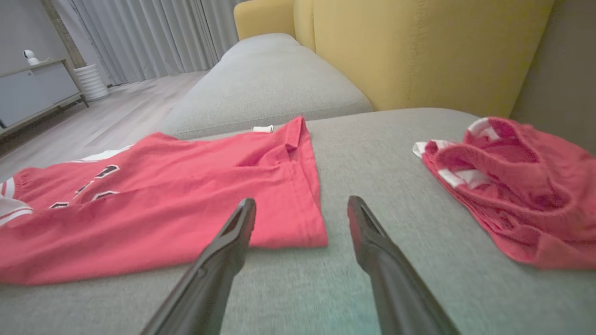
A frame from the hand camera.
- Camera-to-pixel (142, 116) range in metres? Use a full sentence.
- Relative to the camera, pixel (142, 116) sits at a depth of 1.80m.
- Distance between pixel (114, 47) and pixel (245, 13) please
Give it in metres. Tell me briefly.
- Straight-line distance, pixel (114, 47) to pixel (245, 13): 2.04m.
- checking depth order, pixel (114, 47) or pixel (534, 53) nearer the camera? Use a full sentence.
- Of pixel (114, 47) and pixel (534, 53), the shallower in depth is pixel (534, 53).
